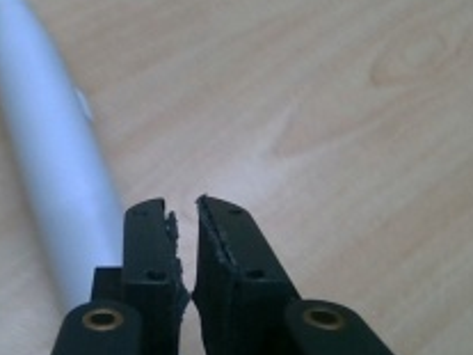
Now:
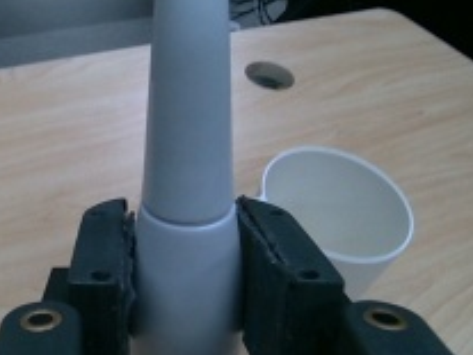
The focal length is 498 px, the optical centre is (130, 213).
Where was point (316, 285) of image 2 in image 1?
on the gripper
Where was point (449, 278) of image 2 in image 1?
out of view
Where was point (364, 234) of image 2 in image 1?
out of view
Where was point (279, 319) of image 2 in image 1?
on the gripper
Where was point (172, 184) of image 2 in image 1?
moved
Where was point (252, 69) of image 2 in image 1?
out of view
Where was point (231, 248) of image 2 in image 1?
moved
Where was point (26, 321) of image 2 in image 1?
on the gripper
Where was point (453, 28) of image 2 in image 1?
out of view
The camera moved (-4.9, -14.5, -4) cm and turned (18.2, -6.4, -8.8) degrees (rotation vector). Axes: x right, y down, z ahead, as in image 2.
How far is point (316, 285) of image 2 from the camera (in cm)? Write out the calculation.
In image 1: it moves with the camera, so can't triangulate
Depth: about 7.4 cm
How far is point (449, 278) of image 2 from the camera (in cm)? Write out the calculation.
In image 1: out of view, so can't triangulate
Depth: about 34.2 cm
